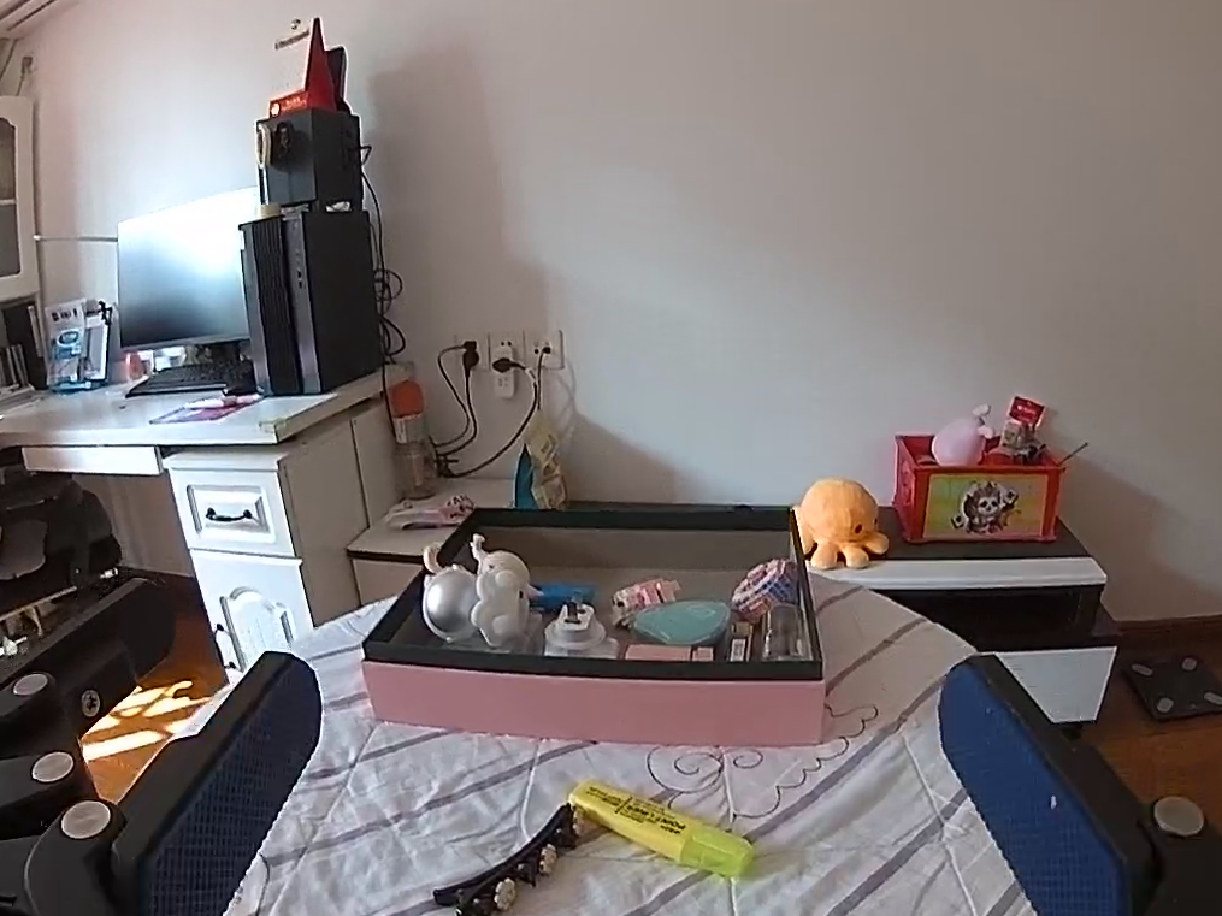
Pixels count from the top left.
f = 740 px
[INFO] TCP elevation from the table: 0.21 m
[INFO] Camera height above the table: 0.29 m
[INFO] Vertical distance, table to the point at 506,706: 0.02 m
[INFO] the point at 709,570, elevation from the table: 0.00 m
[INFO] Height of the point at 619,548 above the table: 0.02 m
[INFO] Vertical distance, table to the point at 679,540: 0.03 m
